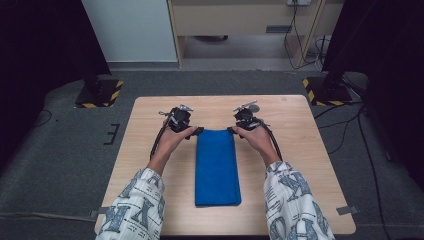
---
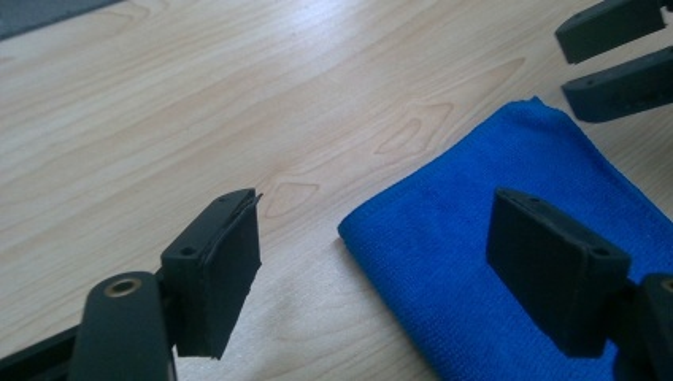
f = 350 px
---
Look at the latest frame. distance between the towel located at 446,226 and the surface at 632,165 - 12.8 cm
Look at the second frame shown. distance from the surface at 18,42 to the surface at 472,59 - 28.4 cm
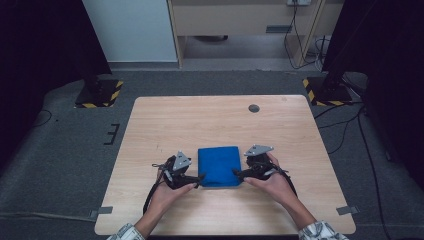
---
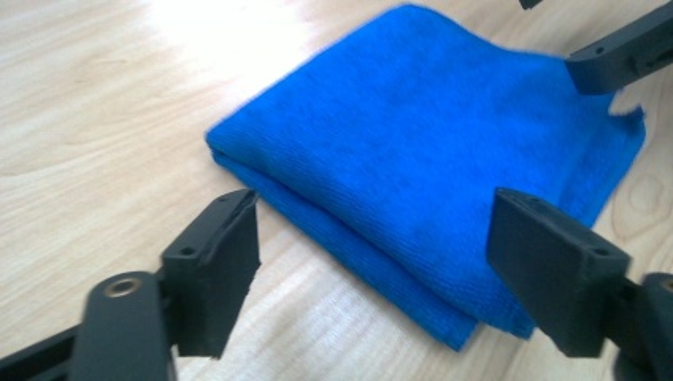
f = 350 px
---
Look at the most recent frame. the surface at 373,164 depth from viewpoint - 14.5 cm
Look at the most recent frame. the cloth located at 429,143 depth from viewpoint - 15.9 cm
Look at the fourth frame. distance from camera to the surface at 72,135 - 18.7 cm
